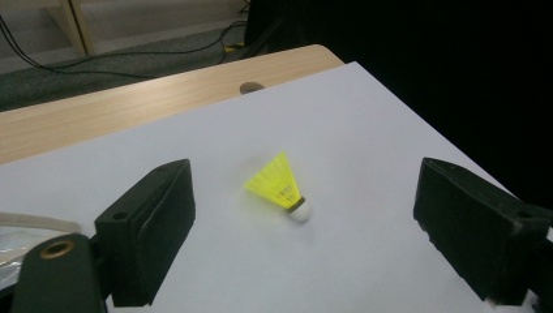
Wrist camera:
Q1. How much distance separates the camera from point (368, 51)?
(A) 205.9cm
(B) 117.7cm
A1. (B)

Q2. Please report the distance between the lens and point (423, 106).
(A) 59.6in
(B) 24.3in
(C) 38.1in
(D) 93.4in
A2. (C)

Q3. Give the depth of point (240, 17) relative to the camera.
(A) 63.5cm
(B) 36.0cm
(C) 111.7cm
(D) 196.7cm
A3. (D)

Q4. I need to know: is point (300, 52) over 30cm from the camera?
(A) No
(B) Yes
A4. (B)

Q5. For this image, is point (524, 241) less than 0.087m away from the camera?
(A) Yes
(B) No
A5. (A)

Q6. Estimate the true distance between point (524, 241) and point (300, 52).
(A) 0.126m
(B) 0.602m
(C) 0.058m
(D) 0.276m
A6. (B)

